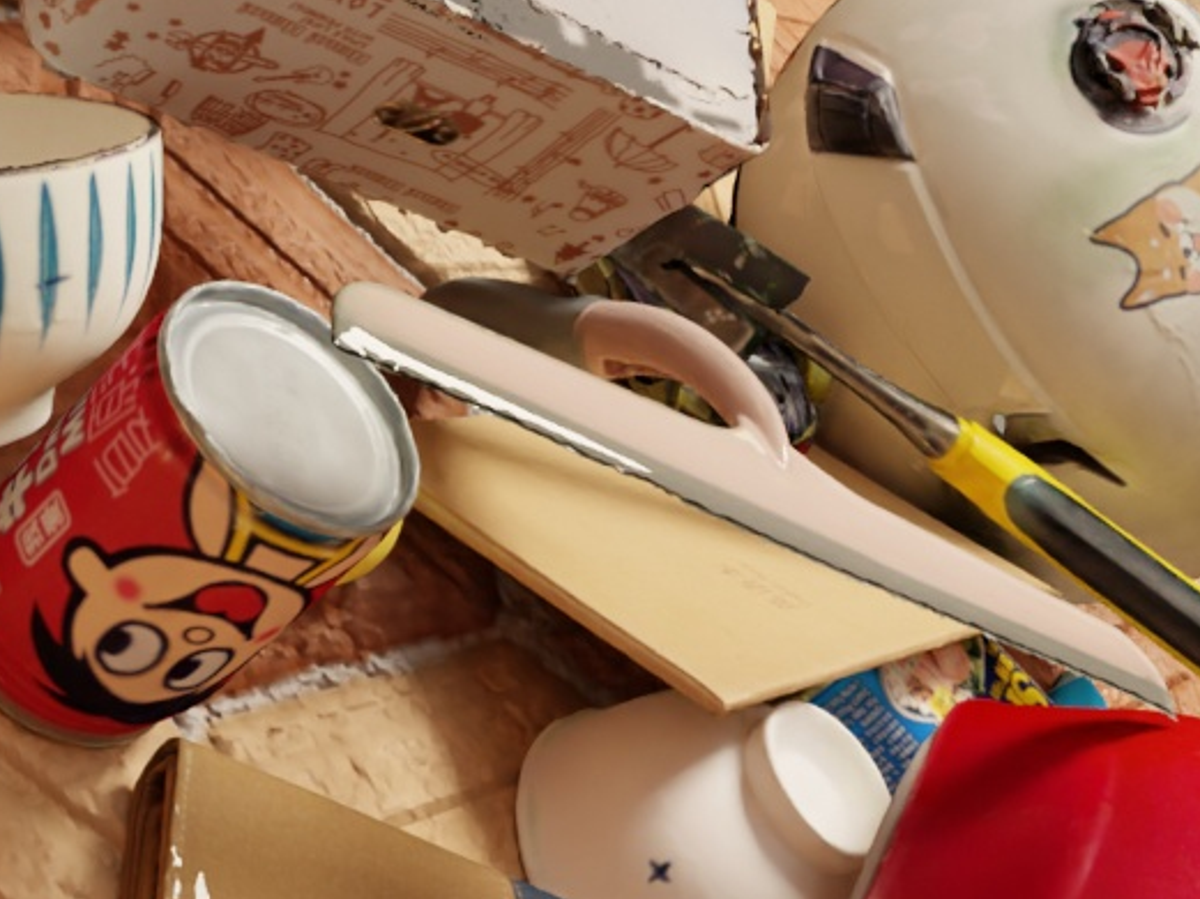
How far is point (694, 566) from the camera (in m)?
0.648
